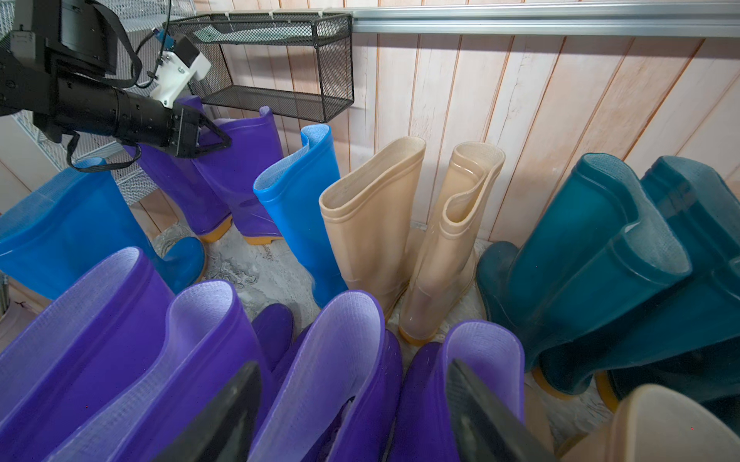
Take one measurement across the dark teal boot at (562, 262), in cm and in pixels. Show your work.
Physical size ≈ 24.5 cm
Opposite edges: (487, 312), (652, 204)
Apparent size = √((652 - 487)² + (312 - 204)²) = 197 px
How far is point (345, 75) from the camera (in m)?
0.476
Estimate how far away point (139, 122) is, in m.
0.312
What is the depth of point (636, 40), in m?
0.335
